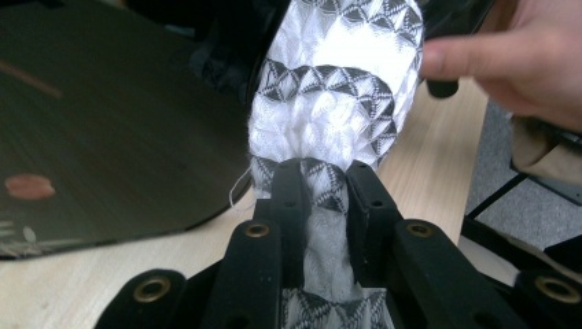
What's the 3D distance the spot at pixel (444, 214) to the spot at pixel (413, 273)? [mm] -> 212 millimetres
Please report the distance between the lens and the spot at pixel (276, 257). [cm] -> 6.0 centimetres
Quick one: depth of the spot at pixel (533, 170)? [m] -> 0.233 metres
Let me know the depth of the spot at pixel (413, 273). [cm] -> 5.8 centimetres
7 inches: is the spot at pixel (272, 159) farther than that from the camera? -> no
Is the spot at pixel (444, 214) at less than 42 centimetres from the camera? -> yes
